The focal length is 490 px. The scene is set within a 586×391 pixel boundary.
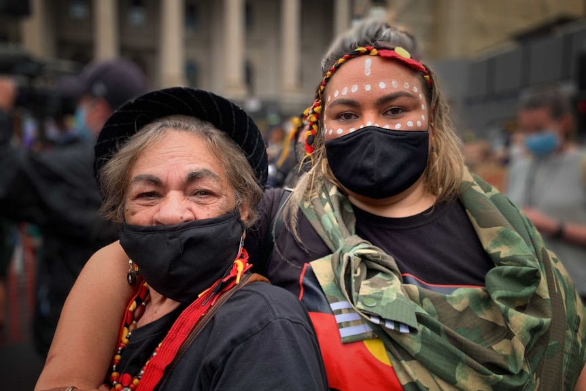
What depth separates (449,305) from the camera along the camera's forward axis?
1.38 metres

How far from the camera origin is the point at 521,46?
16625 mm

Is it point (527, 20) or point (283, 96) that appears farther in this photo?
point (283, 96)

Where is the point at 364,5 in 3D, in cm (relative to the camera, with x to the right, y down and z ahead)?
(55, -148, 379)

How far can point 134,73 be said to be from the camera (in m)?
3.25

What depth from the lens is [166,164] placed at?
1.35 meters

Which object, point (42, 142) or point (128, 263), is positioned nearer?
point (128, 263)

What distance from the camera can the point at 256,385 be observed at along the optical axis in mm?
1070

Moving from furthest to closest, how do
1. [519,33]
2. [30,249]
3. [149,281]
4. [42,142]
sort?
1. [519,33]
2. [30,249]
3. [42,142]
4. [149,281]

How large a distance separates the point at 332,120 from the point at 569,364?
40.5 inches

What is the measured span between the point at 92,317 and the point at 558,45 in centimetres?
1594

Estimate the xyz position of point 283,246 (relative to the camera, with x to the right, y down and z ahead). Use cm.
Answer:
(-3, 16, 155)

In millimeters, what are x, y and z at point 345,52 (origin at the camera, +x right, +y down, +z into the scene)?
(195, -529, 1806)

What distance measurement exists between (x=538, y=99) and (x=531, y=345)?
2.61 m

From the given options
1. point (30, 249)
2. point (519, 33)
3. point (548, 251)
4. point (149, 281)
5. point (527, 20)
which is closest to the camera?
point (149, 281)

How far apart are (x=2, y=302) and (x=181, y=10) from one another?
3078cm

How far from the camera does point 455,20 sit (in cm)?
2531

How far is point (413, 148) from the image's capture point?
153cm

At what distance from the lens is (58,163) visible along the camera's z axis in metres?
2.63

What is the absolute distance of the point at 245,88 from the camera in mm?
32625

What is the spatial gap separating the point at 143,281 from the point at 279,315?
53 centimetres

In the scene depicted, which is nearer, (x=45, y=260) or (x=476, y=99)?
(x=45, y=260)

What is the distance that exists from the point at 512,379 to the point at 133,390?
40.5 inches
